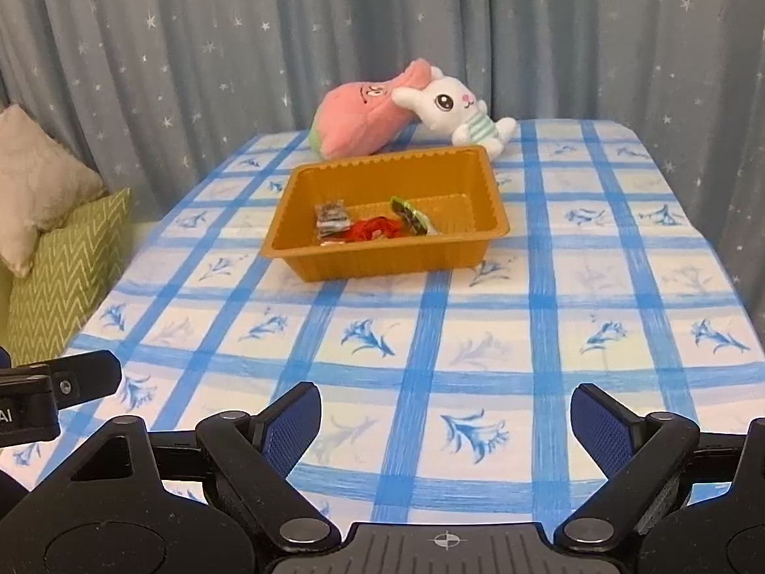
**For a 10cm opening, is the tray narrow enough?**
no

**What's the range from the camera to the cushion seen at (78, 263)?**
86.5cm from the camera.

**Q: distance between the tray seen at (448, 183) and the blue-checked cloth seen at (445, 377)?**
32.4cm

